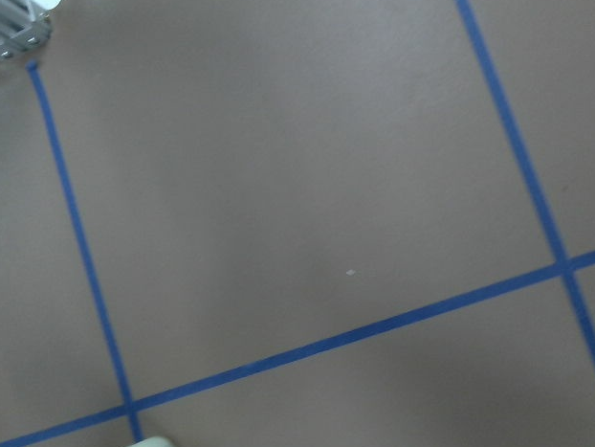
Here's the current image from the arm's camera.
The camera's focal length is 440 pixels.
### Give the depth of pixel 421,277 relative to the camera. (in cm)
37 cm.

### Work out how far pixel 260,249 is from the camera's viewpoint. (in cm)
39 cm.

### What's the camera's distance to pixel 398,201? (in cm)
37 cm.

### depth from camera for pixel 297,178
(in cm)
39 cm.

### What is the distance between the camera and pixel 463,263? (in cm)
36 cm.

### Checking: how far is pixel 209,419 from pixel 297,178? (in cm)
23 cm.

